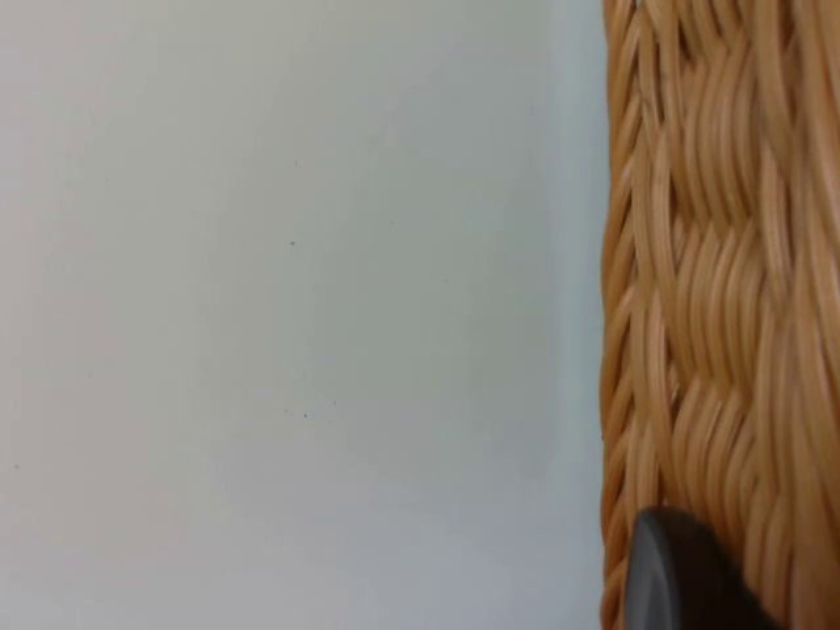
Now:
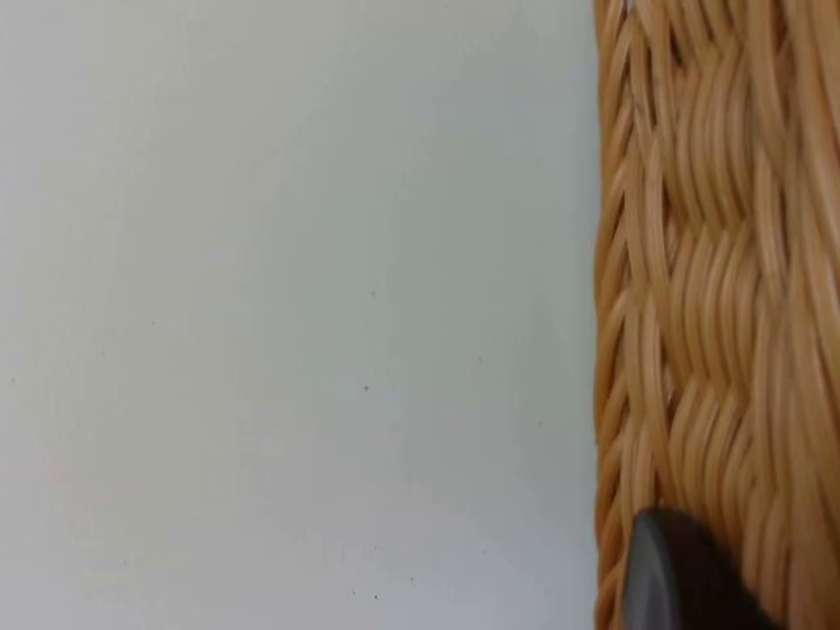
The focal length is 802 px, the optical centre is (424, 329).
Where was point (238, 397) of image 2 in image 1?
[188, 249]
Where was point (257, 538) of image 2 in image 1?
[210, 366]
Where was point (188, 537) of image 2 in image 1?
[151, 363]
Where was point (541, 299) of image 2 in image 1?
[450, 174]
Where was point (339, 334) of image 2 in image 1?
[273, 199]
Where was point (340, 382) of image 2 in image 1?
[276, 240]
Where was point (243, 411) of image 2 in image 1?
[193, 261]
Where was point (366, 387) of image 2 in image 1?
[299, 245]
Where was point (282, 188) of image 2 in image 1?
[218, 73]
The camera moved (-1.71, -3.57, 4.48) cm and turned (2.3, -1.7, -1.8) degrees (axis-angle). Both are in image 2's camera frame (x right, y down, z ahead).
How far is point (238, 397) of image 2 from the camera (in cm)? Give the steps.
Match in image 1: (188, 249)
Lens distortion: small
Corrected for the turn = (188, 249) rotated by (-2.3, 1.7, 1.8) degrees = (216, 275)
Shift in y = 275 − 397 = -122 px
Pixels from centre = 275 − 329 = -54 px
Depth = (focal length × move down − pixels from centre × move ahead) / shift = (802 × (-3.57) − (-54) × 4.48) / (-122) = (-2863.14 − (-241.92)) / (-122) = -2621.22 / (-122) = 21.5 cm
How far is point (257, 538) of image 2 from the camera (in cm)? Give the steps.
Match in image 1: (210, 366)
Lens distortion: small
Corrected for the turn = (210, 366) rotated by (-2.3, 1.7, 1.8) degrees = (233, 392)
Shift in y = 392 − 538 = -146 px
Pixels from centre = 392 − 329 = 63 px
Depth = (focal length × move down − pixels from centre × move ahead) / shift = (802 × (-3.57) − 63 × 4.48) / (-146) = (-2863.14 − 282.24) / (-146) = -3145.38 / (-146) = 21.5 cm
